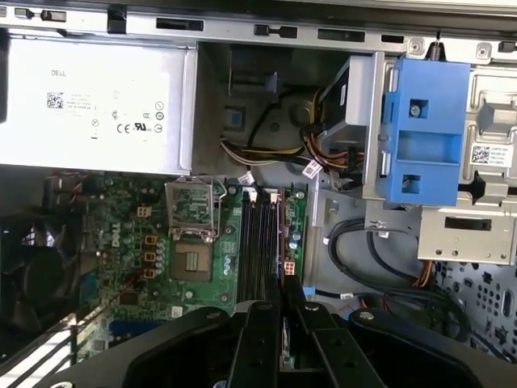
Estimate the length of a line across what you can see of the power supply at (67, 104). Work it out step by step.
True size ≈ 10.5 cm
Opposite edges: (7, 100), (179, 112)
Size in pixels = √((179 − 7)² + (112 − 100)²) = 172 px
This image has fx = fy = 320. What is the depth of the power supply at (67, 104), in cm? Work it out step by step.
Depth = focal length × true size ÷ size in pixels = 320 × 10.5 ÷ 172 = 19.5 cm
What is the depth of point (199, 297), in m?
0.347
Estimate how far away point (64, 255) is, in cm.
27.1
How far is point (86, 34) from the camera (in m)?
0.183
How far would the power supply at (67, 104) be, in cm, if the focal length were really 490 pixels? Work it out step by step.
Depth = focal length × true size ÷ size in pixels = 490 × 10.5 ÷ 172 = 29.9 cm
